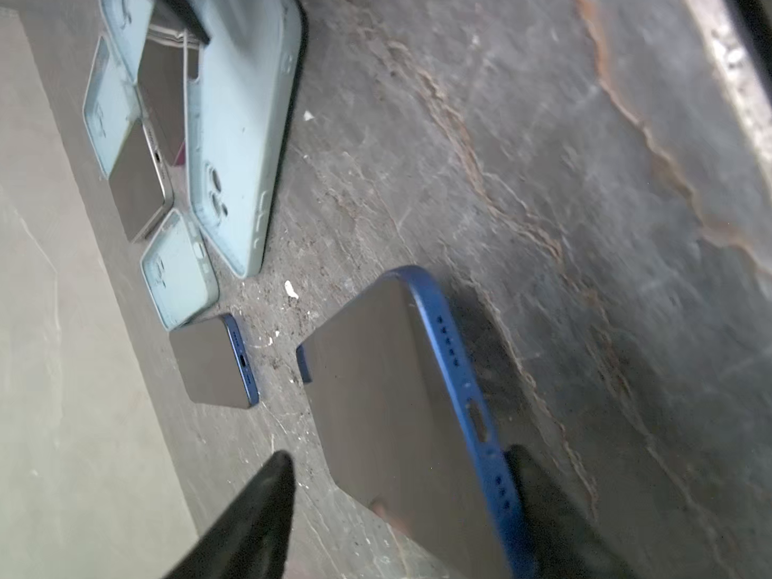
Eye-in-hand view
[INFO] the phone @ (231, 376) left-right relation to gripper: left
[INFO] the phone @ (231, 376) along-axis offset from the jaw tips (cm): 15.4
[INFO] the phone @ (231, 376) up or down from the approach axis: down
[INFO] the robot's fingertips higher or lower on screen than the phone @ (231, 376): lower
